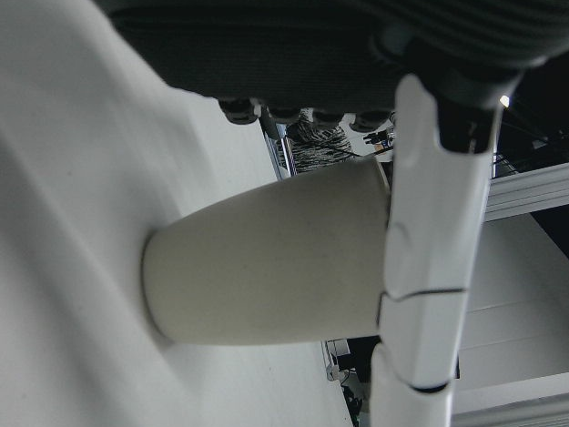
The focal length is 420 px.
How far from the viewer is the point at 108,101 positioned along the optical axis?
182 mm

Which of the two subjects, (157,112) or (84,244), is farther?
(157,112)

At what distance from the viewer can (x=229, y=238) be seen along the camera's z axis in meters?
0.164

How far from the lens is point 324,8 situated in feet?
0.242

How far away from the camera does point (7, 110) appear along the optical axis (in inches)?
4.78

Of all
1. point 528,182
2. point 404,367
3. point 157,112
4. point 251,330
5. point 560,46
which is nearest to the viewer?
point 560,46

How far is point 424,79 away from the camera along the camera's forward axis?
0.074 metres

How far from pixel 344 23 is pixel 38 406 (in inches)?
4.67

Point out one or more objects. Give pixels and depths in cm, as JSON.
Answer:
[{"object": "cup wall", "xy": [275, 259], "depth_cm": 15.5}]

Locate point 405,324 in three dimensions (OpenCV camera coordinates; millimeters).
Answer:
(26, 24, 90)

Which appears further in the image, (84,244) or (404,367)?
(84,244)

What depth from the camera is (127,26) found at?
7.6 cm

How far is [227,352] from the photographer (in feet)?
0.861

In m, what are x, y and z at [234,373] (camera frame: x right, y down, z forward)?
(-0.032, 0.102, 0.268)

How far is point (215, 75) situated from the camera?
0.285ft

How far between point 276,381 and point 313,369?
25.0 centimetres
